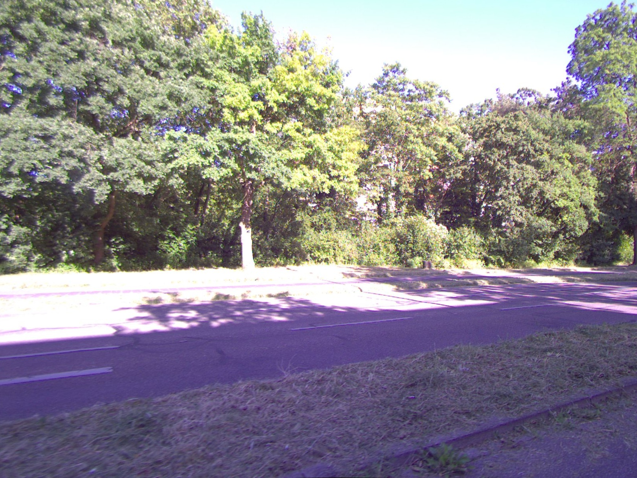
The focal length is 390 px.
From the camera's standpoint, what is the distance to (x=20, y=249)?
1882 cm

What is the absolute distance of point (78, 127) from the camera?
47.7ft

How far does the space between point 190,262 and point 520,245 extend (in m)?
23.4

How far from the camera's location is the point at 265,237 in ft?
88.7

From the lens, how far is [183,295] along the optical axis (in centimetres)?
1268

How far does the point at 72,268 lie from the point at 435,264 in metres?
21.5

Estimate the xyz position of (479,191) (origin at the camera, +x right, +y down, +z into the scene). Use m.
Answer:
(15.61, -4.45, 37.00)

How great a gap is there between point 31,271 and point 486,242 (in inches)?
1118

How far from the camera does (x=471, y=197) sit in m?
36.7

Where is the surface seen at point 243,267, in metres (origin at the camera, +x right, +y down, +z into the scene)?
(-3.76, 1.40, 20.18)

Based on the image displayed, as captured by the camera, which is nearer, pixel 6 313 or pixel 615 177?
pixel 6 313

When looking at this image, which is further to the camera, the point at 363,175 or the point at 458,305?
the point at 363,175

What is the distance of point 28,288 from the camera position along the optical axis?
43.3 ft

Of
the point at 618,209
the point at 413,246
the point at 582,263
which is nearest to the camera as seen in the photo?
the point at 413,246

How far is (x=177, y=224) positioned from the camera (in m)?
26.4

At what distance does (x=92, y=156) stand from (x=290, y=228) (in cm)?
1626

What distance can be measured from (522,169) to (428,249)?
921 centimetres

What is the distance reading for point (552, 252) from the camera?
33013 mm

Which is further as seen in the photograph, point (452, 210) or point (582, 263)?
point (452, 210)

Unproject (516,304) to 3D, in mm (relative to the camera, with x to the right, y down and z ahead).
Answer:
(5345, 1702, 10223)

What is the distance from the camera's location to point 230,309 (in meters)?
9.74

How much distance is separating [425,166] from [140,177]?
2769 cm

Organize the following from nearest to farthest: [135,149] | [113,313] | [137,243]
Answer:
1. [113,313]
2. [135,149]
3. [137,243]
